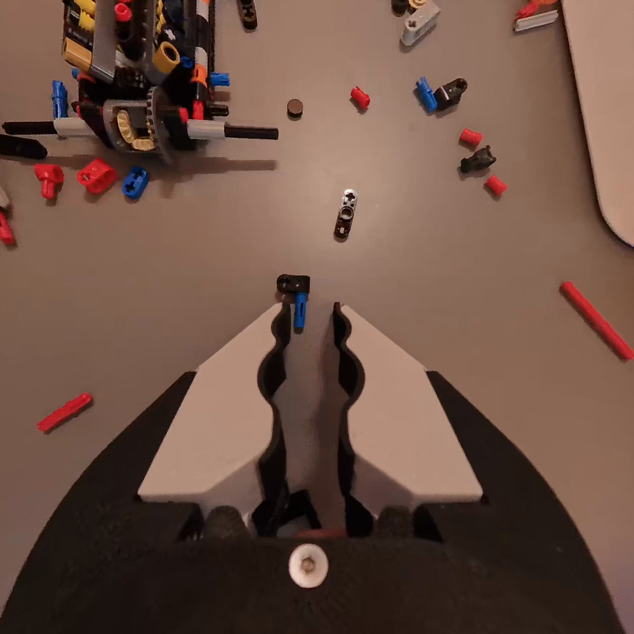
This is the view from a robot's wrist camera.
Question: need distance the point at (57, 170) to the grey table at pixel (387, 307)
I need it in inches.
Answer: Somewhere around 6.6 inches.

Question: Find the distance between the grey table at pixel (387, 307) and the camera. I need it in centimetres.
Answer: Approximately 16.0 centimetres.

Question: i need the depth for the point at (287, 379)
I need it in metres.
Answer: The point at (287, 379) sits about 0.152 metres away.

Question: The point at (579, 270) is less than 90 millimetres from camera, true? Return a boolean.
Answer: False

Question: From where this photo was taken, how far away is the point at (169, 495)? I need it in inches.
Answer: That's 2.4 inches.

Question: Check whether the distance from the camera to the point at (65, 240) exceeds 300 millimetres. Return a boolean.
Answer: False

